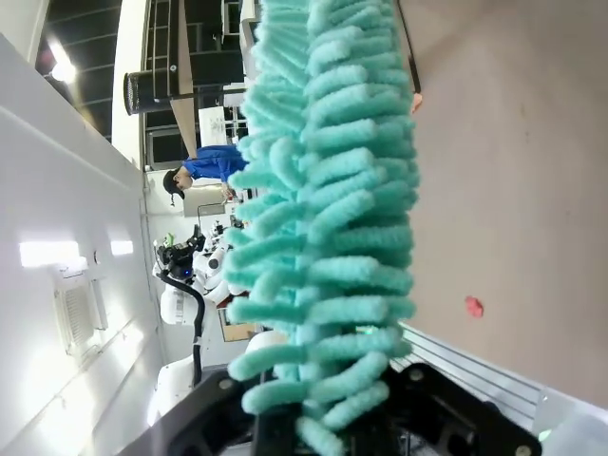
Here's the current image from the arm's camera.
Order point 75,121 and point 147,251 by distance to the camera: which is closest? point 75,121
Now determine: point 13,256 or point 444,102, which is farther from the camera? point 13,256
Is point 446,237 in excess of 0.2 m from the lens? yes
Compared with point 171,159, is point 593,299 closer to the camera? yes
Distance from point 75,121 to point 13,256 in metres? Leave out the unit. 1.69
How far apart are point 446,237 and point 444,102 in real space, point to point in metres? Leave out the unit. 0.18
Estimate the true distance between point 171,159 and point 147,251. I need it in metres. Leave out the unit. 1.51
